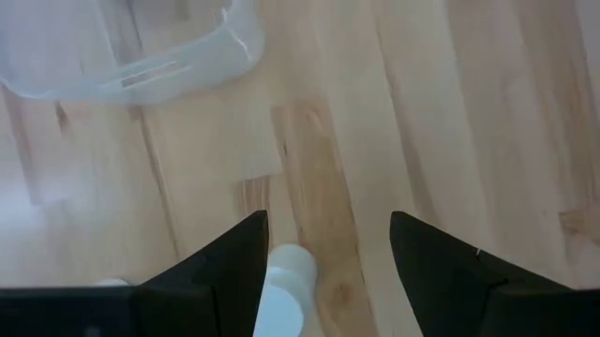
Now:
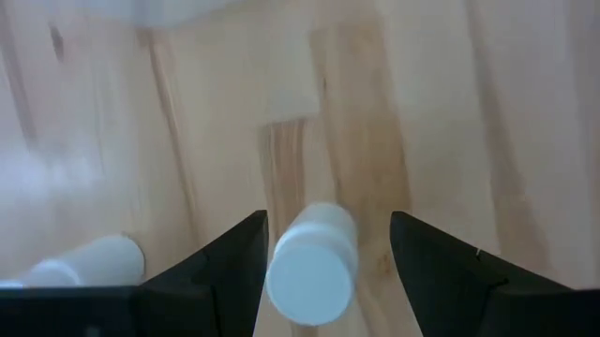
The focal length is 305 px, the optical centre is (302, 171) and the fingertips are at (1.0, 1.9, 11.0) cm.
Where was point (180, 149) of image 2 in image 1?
[168, 203]
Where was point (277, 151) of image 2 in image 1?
[248, 202]
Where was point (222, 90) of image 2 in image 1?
[202, 154]
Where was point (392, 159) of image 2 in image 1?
[342, 207]
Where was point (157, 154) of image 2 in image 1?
[147, 208]
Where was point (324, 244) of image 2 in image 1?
[283, 285]
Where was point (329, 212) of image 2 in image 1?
[294, 253]
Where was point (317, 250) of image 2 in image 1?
[277, 290]
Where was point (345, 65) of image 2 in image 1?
[300, 134]
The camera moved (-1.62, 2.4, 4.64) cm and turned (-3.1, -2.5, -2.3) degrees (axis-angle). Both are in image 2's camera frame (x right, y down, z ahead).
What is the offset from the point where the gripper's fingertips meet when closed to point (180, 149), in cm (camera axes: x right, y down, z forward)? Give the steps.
Same point in image 1: (168, 203)
Lens distortion: small
Corrected for the turn = (168, 203) rotated by (3.1, 2.5, 2.3) degrees = (183, 181)
Disparity in y = 181 - 149 = 32 px
Pixels from centre = 181 - 171 = 10 px
Depth = (focal length * move down - pixels from centre * move ahead) / disparity = (305 * 2.4 - 10 * 4.64) / 32 = (732 - 46.4) / 32 = 685.6 / 32 = 21.4 cm
Right of the camera = (x - centre x) * depth / focal length = (180 - 302) * 21.4 / 305 = -8.6 cm
Down from the camera = (y - centre y) * depth / focal length = (149 - 171) * 21.4 / 305 = -1.5 cm
Offset = (right, down, depth) - fingertips = (-8.6, -1.5, 21.4) - (1.0, 1.9, 11.0) = (-9.6, -3.4, 10.4) cm
Between the fingers? no
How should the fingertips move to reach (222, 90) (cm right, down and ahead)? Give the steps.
Same point in image 1: (202, 154)
Lens distortion: small
Corrected for the turn = (202, 154) rotated by (3.1, 2.5, 2.3) degrees = (217, 134)
Disparity in y = 134 - 90 = 44 px
Pixels from centre = 134 - 171 = -37 px
Depth = (focal length * move down - pixels from centre * move ahead) / disparity = (305 * 2.4 - (-37) * 4.64) / 44 = (732 - (-171.68)) / 44 = 903.68 / 44 = 20.5 cm
Right of the camera = (x - centre x) * depth / focal length = (222 - 302) * 20.5 / 305 = -5.4 cm
Down from the camera = (y - centre y) * depth / focal length = (90 - 171) * 20.5 / 305 = -5.4 cm
Offset = (right, down, depth) - fingertips = (-5.4, -5.4, 20.5) - (1.0, 1.9, 11.0) = (-6.4, -7.3, 9.5) cm
Between the fingers? no
